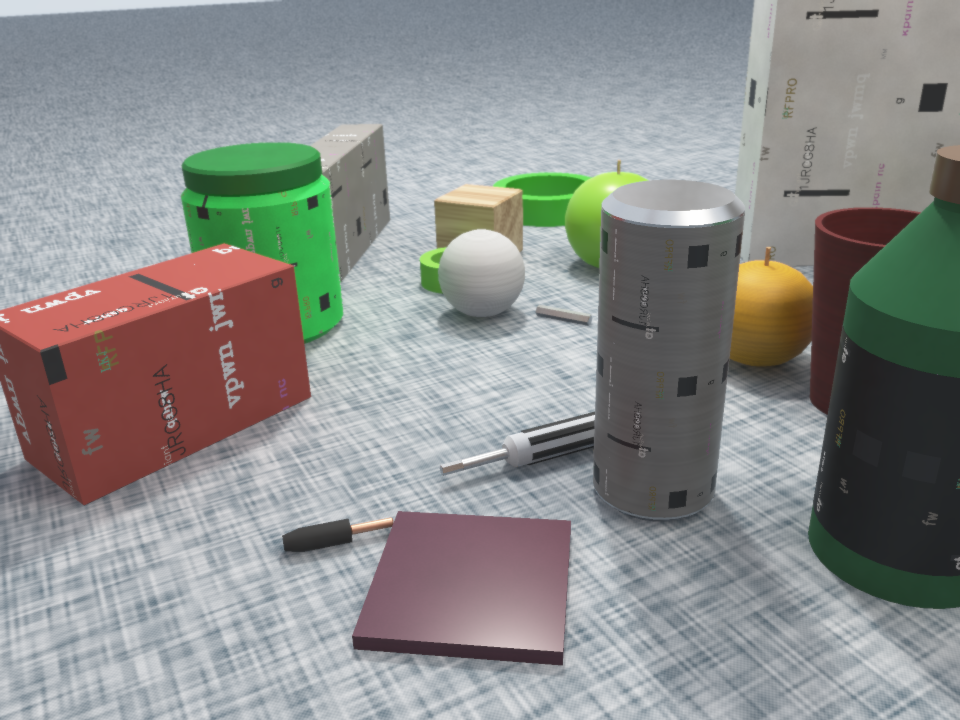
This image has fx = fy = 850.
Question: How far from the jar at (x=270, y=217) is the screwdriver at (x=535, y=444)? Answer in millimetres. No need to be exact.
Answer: Around 211 millimetres.

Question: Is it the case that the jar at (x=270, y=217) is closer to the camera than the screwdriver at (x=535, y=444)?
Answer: No

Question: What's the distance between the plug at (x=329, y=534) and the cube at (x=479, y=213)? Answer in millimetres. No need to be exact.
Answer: That's roughly 340 millimetres.

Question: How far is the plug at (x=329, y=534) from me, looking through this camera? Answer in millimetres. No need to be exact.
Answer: 344 millimetres, roughly.

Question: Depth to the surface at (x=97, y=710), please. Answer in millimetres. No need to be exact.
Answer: The depth is 277 millimetres.

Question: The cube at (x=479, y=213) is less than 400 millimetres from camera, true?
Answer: No

